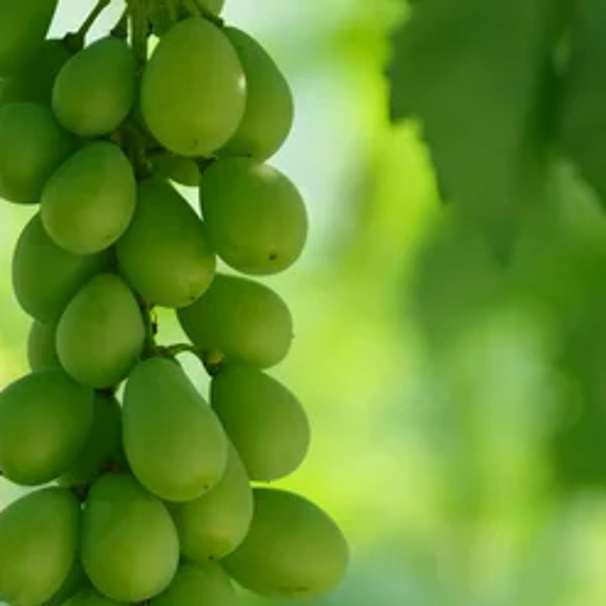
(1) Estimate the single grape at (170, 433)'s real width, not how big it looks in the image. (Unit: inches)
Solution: About 0.6 inches.
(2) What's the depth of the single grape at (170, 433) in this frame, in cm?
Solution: Roughly 37.9 centimetres from the viewpoint.
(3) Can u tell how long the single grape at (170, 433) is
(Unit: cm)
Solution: Roughly 2.2 centimetres at its longest.
